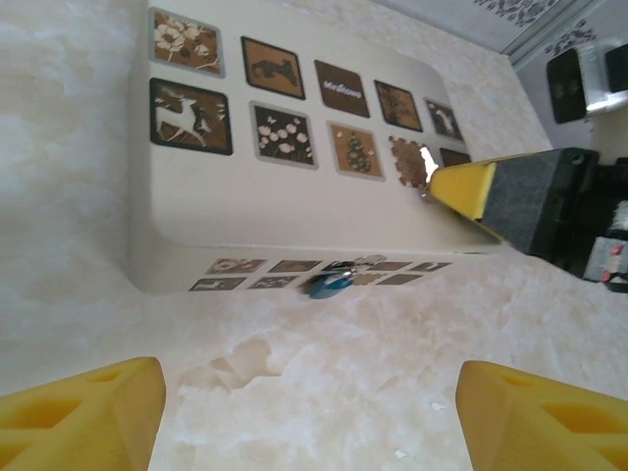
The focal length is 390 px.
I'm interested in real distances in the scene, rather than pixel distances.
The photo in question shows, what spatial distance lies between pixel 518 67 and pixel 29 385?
866 millimetres

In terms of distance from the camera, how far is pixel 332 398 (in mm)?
258

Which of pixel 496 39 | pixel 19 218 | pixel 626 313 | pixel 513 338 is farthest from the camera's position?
pixel 496 39

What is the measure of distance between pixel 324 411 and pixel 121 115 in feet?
0.794

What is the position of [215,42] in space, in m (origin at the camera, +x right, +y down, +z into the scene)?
(-0.051, -0.109, 0.214)

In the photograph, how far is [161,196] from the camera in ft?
0.537

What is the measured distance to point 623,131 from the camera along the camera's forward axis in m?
0.211

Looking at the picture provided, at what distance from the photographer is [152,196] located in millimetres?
162

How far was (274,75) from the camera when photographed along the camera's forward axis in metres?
0.228

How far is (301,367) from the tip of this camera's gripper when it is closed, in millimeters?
170

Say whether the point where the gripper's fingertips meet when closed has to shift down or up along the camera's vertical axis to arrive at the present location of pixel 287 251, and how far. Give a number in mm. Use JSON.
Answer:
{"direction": "up", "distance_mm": 28}

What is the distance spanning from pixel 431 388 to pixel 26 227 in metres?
0.296

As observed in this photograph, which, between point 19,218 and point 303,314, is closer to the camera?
point 19,218

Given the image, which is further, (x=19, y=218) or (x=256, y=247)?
(x=19, y=218)

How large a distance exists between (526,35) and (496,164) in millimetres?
658

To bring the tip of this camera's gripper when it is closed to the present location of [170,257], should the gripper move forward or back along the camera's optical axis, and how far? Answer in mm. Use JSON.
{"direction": "forward", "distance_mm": 79}

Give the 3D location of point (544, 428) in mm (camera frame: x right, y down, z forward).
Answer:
(39, 31, 62)

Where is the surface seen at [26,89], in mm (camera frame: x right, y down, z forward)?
(-175, -93, 238)

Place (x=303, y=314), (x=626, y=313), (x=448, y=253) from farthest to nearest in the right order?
1. (x=626, y=313)
2. (x=303, y=314)
3. (x=448, y=253)

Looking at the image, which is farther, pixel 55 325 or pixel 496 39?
pixel 496 39

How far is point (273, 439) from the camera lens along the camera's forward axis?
229 mm

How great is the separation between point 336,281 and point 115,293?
131 millimetres

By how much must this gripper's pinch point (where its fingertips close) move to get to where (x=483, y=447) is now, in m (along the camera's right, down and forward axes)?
(0.037, 0.011, -0.012)

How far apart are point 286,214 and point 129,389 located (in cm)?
12.7

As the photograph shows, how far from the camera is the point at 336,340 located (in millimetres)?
277

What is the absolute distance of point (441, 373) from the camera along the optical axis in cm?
31.4

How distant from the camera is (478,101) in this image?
55.5 cm
